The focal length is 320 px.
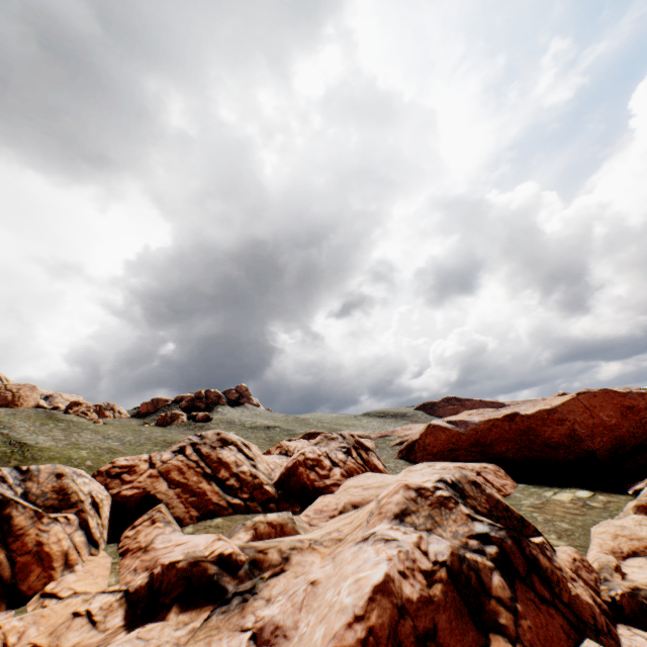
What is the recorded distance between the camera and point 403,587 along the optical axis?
10695 millimetres

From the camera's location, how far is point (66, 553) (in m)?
19.8

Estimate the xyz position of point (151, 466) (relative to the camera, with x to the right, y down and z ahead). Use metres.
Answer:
(-16.48, 13.68, 30.94)

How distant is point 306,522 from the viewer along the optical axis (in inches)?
1037

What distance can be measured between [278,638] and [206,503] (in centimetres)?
1892

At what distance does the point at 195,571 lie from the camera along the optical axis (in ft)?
54.6

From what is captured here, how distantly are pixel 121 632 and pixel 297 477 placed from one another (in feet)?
63.1

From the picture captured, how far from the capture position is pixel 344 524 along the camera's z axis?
64.1 feet

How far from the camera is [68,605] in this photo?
16.2m

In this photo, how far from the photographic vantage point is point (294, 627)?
1248 cm

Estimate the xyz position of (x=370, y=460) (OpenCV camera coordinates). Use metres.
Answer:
(5.63, 16.41, 38.75)

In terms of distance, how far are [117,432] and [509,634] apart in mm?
70599

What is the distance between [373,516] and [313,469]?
59.8 feet

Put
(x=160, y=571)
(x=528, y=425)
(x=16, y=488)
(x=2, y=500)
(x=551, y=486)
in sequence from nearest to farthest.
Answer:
(x=160, y=571)
(x=2, y=500)
(x=16, y=488)
(x=551, y=486)
(x=528, y=425)

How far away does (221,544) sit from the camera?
1825 cm

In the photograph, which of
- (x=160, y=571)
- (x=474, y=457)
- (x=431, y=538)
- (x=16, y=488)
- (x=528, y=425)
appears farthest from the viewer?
(x=474, y=457)

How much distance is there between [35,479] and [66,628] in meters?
11.7

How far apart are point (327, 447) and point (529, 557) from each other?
88.3 ft

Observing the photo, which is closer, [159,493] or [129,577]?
[129,577]

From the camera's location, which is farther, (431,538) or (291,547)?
(291,547)

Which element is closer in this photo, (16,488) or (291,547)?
(291,547)

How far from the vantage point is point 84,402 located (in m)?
75.1

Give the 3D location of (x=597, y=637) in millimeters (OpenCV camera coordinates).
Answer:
(10420, 11917, 12281)
